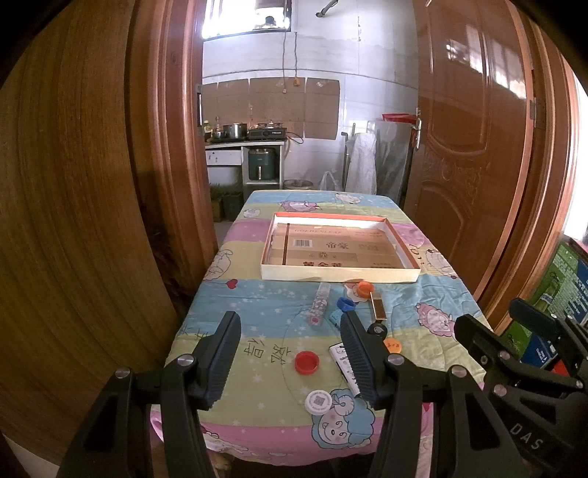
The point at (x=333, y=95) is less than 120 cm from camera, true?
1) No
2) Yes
1)
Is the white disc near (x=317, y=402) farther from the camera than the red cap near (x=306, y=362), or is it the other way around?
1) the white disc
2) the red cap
2)
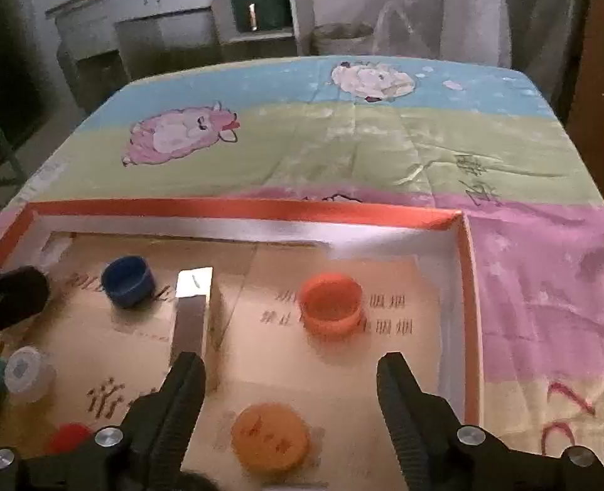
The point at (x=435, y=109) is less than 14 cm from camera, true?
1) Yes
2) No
2)
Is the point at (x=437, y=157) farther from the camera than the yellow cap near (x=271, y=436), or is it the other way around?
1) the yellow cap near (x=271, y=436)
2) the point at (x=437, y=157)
2)
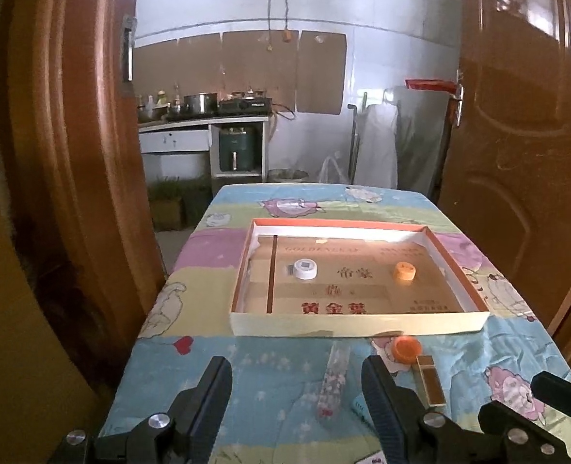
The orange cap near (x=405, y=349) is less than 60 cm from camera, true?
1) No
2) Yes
2)
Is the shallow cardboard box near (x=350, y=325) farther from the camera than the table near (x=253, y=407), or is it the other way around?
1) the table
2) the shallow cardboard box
2)
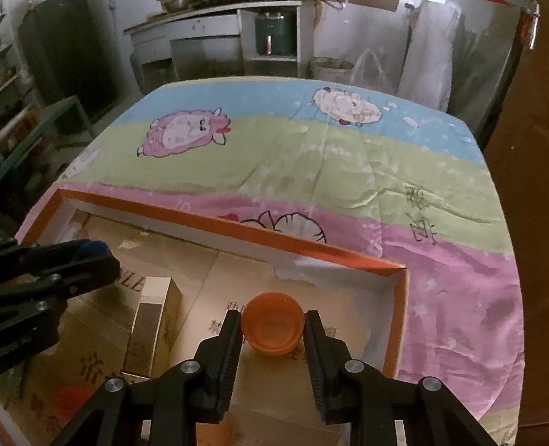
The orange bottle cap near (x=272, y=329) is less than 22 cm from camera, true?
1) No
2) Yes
2)
